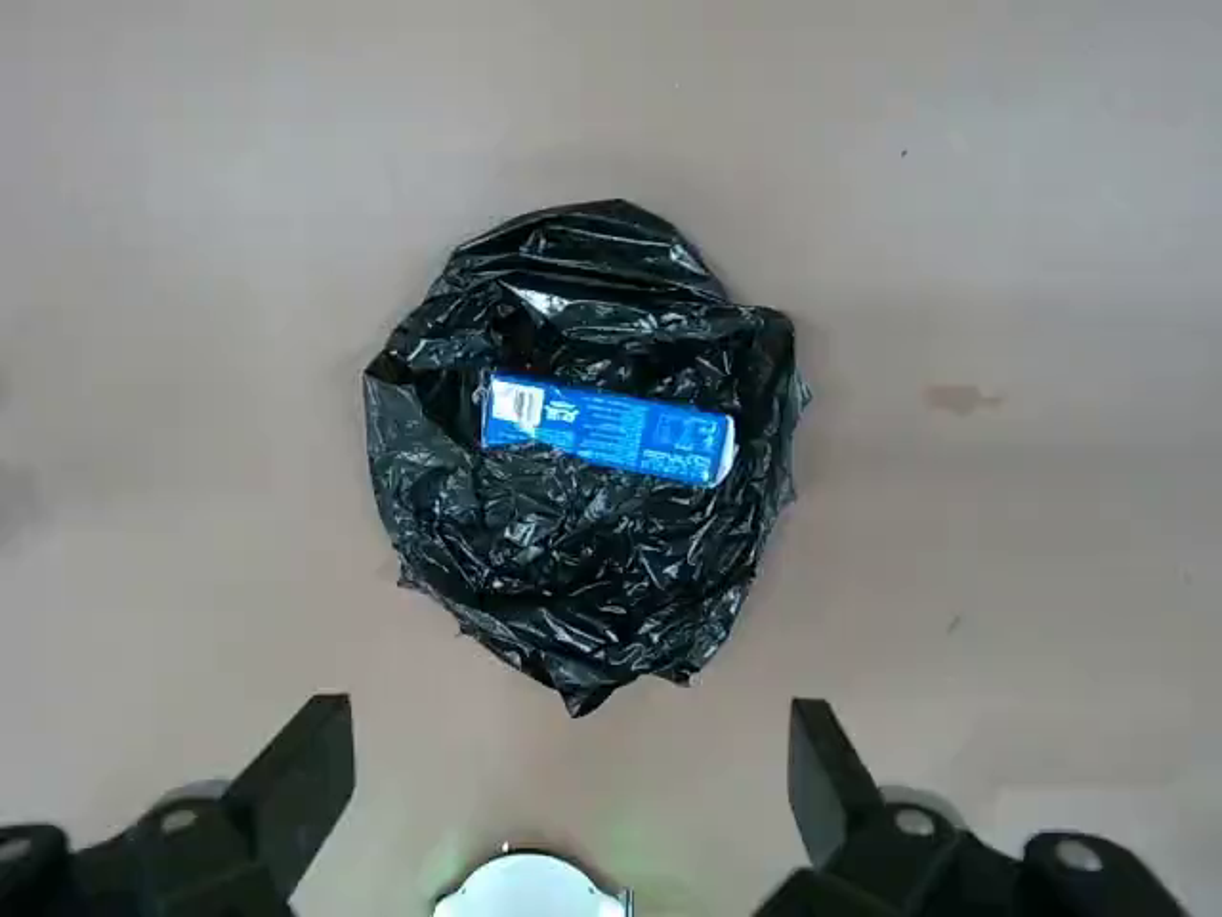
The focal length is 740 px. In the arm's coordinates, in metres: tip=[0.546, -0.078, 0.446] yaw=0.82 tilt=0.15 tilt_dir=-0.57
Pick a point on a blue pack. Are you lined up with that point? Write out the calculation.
Blue pack: pixel (606, 426)
Spot straight below the gripper: (596, 395)
Offset right in the picture ≈ 0.006 m
Offset up in the picture ≈ -0.023 m
Picture right, in the arm's axes = (cos(yaw), sin(yaw)) = (cos(0.82), sin(0.82)) = (0.682, 0.731)
Picture up, in the arm's axes = (-sin(yaw), cos(yaw)) = (-0.731, 0.682)
Move = offset right × picture right + offset up × picture up = 0.006 × (0.682, 0.731) + (-0.023) × (-0.731, 0.682) = (0.021, -0.011) m
Target = tip + move = (0.546, -0.078) + (0.021, -0.011) = (0.567, -0.089) m
Length of the move = √(0.021² + (-0.011)²) = 0.024 m
Lined up (within 0.02 m)? 0.024 ≥ 0.02, so no
